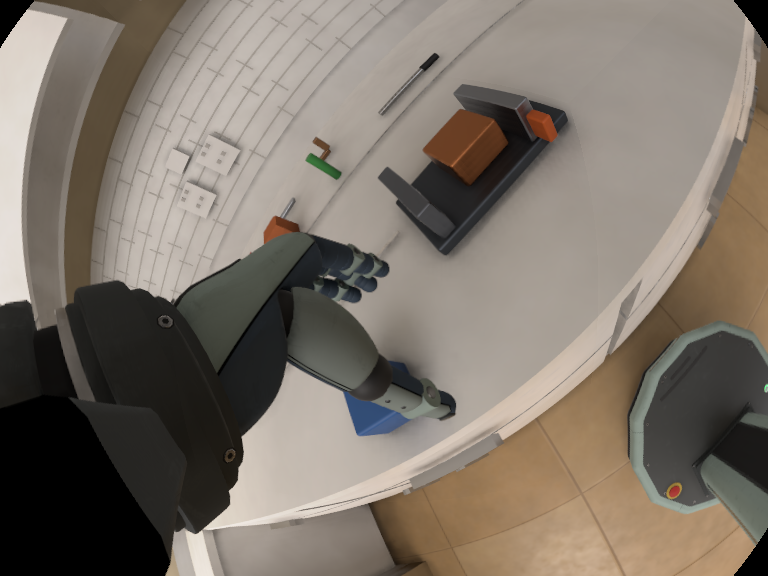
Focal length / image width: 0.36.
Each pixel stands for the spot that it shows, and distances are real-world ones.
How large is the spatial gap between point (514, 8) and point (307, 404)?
0.677 metres

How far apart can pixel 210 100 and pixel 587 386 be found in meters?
1.772

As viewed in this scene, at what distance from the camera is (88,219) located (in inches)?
29.44

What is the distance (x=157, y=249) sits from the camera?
103.8cm

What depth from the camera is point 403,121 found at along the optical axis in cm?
33.6

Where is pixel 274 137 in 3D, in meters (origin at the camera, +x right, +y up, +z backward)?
(-0.464, 0.637, -0.971)

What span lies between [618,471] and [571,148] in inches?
40.77

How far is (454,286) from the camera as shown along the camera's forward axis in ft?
0.668

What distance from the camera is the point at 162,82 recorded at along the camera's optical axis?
1.942 feet

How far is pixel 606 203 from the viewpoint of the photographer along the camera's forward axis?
5.18 inches

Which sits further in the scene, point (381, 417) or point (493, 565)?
point (493, 565)

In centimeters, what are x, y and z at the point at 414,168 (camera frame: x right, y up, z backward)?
(3.4, 13.3, -28.4)

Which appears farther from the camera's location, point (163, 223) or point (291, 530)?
point (163, 223)

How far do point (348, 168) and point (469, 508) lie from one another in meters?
1.259

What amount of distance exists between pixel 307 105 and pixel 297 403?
3.703 ft

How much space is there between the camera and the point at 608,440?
1.959ft

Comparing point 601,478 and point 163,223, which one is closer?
point 601,478

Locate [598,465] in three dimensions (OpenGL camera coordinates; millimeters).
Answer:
(733, -606, -584)

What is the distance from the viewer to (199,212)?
101.7 cm

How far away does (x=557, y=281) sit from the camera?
0.148 m

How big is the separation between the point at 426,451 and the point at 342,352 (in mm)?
151

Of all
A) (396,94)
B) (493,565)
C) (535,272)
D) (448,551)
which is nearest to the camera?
(535,272)

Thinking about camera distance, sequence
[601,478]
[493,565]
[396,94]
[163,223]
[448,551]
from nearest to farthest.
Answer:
[396,94], [601,478], [493,565], [448,551], [163,223]
